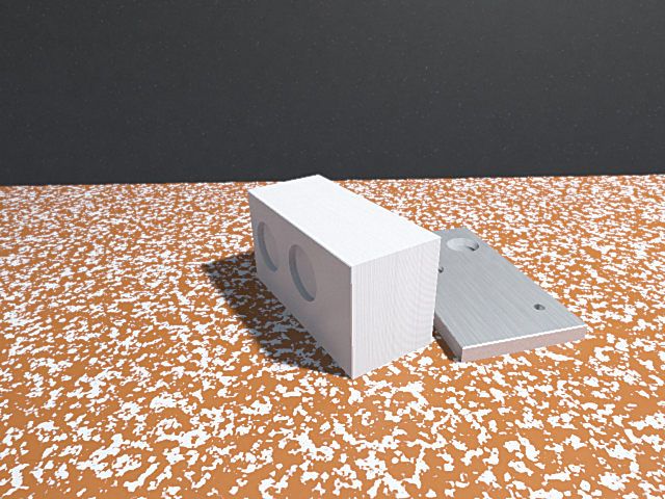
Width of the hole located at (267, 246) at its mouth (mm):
32
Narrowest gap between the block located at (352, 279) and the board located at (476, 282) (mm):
8
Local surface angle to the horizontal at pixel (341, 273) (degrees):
90
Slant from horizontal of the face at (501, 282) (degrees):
0
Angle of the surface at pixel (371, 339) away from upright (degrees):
0
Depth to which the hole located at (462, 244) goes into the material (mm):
6
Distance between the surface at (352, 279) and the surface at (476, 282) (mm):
118
